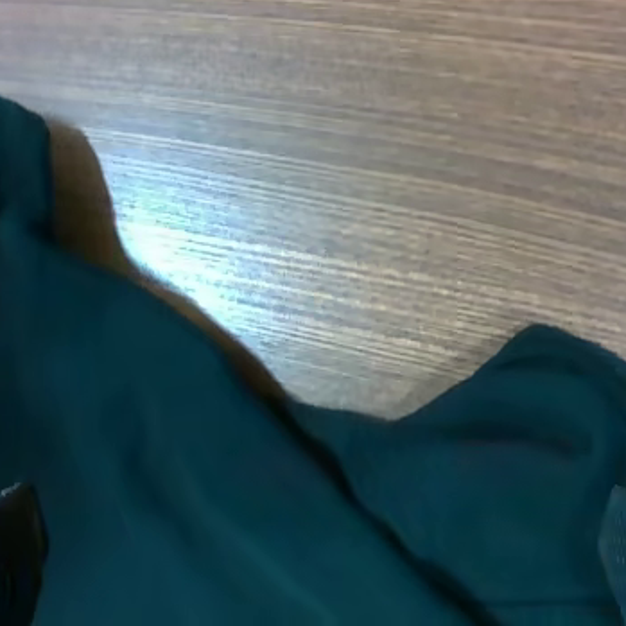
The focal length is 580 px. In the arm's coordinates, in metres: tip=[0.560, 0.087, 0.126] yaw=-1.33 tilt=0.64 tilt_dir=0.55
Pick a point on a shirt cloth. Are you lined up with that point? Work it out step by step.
Shirt cloth: pixel (128, 429)
Going straight down, the gripper lands at: (409, 455)
Gap right in the image ≈ -0.117 m
Gap up in the image ≈ 0.007 m
Image right, in the arm's axes = (cos(yaw), sin(yaw)) = (cos(-1.33), sin(-1.33)) = (0.238, -0.971)
Image up, in the arm's axes = (-sin(yaw), cos(yaw)) = (0.971, 0.238)
Move = gap right × image right + gap up × image up = -0.117 × (0.238, -0.971) + 0.007 × (0.971, 0.238) = (-0.021, 0.115) m
Target = tip + move = (0.560, 0.087) + (-0.021, 0.115) = (0.539, 0.202) m
Distance to move = √((-0.021)² + 0.115²) = 0.117 m
Lined up (within 0.02 m)? 0.117 ≥ 0.02, so no
